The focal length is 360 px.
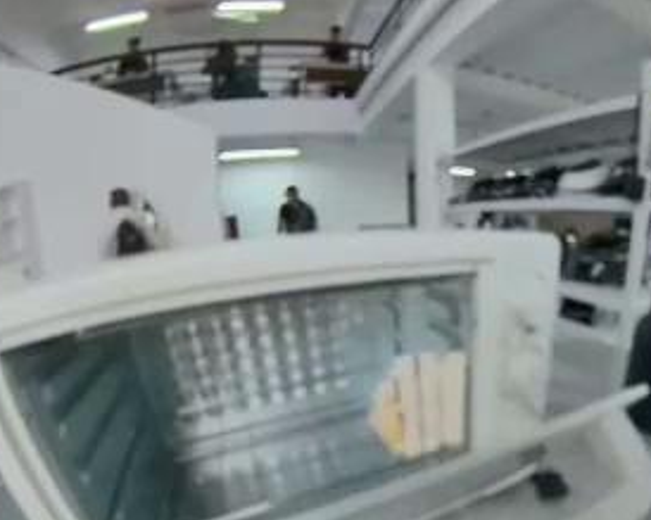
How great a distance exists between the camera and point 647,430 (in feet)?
1.018

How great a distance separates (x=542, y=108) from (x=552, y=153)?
1717 mm

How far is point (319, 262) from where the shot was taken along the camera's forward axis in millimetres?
216

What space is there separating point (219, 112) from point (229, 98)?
0.619m

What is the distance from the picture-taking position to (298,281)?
21.7cm

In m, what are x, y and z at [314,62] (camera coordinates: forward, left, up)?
(5.169, 0.269, 2.730)

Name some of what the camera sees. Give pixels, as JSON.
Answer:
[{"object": "oven", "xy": [245, 397]}]

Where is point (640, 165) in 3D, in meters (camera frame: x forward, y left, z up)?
(1.027, -1.092, 0.449)

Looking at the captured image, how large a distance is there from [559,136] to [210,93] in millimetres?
4973

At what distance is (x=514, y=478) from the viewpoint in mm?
273

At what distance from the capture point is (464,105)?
4.349m

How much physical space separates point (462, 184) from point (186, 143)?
13.363ft

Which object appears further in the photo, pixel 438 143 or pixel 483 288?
pixel 438 143

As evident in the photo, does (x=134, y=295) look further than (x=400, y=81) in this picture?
No

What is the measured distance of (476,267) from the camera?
0.798 ft

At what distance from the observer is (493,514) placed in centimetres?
26.2

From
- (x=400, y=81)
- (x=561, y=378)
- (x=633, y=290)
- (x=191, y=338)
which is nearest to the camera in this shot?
(x=191, y=338)

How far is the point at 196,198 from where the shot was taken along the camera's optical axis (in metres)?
3.727
